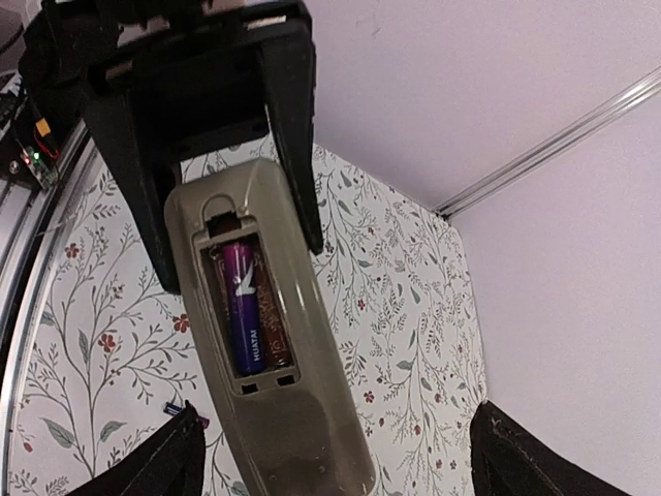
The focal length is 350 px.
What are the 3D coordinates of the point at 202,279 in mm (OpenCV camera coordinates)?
(-43, 11, 112)

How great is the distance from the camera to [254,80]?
13.0cm

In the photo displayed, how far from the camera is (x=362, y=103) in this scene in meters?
0.576

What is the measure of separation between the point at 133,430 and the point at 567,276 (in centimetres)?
68.6

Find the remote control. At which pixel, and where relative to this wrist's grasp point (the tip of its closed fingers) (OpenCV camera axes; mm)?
(271, 373), offset (-21, -11, 14)

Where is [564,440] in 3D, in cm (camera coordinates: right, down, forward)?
(39.7, 33.4, 44.7)

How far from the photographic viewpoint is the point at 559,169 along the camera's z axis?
0.612 m

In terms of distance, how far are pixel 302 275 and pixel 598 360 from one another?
59.8 centimetres

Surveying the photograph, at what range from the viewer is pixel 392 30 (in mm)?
454

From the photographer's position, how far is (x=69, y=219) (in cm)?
27.6

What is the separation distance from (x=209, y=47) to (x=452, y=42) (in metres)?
0.489

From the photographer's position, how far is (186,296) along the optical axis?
11.3 cm

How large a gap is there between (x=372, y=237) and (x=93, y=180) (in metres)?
0.409

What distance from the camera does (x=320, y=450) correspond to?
0.332 feet

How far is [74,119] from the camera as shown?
298 millimetres

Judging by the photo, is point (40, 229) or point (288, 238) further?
point (40, 229)

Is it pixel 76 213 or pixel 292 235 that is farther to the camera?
pixel 76 213

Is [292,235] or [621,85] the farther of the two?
[621,85]
